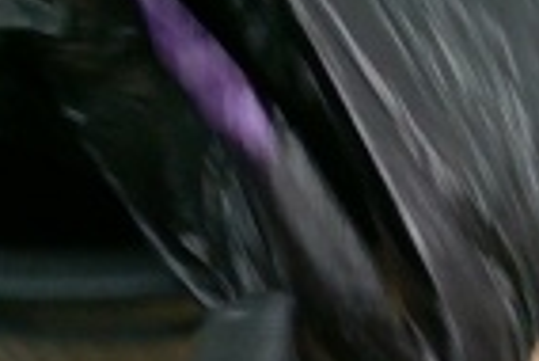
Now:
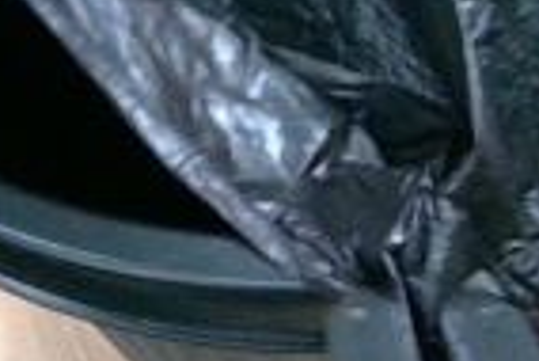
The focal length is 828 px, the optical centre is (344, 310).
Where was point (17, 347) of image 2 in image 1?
out of view
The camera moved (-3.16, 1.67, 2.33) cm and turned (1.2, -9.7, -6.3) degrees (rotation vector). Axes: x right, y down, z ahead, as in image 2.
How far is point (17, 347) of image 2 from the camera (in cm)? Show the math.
Same point in image 1: out of view, so can't triangulate
Estimated depth ≈ 41.3 cm
